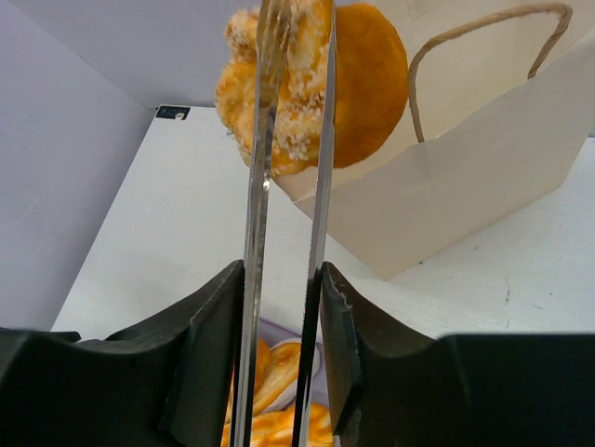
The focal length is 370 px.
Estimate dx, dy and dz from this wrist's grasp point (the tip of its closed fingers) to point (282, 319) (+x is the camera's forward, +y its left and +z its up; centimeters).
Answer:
(41.9, 1.8, -12.5)

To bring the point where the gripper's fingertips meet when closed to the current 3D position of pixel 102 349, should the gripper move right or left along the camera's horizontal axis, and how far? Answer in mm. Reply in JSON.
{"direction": "left", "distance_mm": 21}

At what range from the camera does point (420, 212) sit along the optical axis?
1.127 feet

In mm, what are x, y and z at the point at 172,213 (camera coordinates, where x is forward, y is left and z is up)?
(756, 261, 32)

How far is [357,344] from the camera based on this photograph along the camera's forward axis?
70 millimetres

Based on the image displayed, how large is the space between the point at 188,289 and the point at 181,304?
0.604 m

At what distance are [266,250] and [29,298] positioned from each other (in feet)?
1.871

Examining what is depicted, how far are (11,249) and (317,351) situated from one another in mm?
673

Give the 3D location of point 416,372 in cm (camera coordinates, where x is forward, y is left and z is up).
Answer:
(4.3, -1.4, -1.7)

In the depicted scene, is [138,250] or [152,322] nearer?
[152,322]

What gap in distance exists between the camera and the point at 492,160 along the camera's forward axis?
0.305 meters

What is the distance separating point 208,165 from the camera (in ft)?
2.485

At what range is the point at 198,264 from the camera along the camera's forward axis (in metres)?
0.678

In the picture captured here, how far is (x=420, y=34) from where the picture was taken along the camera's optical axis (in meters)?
0.328

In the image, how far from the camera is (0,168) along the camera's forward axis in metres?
0.703

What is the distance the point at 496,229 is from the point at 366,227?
25.4 cm

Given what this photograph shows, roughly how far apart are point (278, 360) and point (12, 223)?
2.086 ft

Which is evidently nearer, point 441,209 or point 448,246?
point 441,209

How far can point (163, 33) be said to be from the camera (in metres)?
0.615

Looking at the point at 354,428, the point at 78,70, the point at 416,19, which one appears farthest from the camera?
the point at 78,70

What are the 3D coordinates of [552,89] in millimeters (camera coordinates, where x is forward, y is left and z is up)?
(244, -173, 94)

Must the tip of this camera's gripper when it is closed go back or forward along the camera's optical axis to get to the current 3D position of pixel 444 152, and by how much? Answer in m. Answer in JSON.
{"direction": "forward", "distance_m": 0.110}

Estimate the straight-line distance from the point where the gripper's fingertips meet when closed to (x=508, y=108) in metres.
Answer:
0.201

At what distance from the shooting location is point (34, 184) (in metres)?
0.756

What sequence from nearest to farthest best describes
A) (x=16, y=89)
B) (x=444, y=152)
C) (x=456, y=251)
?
(x=444, y=152)
(x=456, y=251)
(x=16, y=89)

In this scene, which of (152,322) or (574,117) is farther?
(574,117)

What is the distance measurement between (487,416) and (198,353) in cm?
6.4
